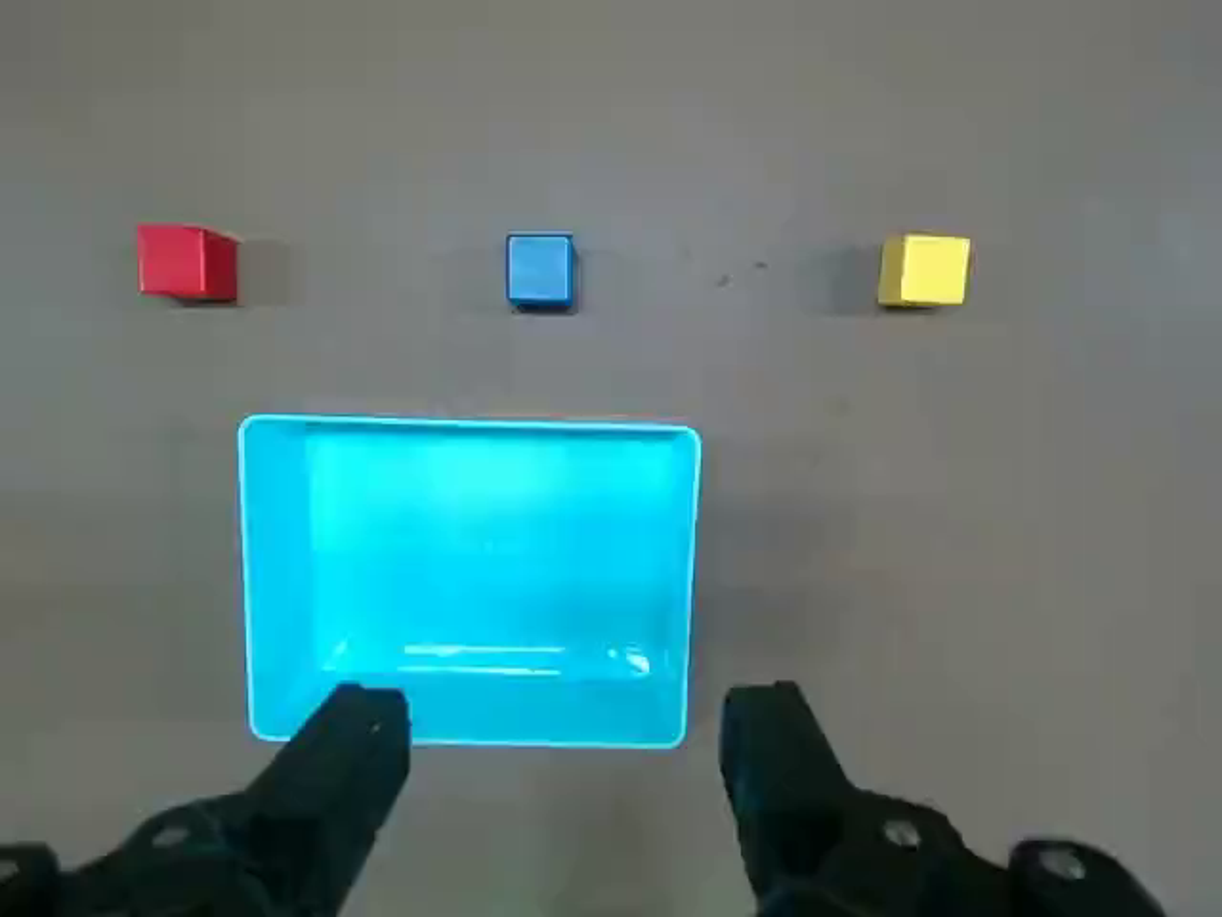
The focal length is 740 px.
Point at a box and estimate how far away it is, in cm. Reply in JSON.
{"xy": [466, 572], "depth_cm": 62.5}
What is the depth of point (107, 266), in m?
0.583
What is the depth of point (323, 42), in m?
0.562
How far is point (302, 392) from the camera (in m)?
0.602
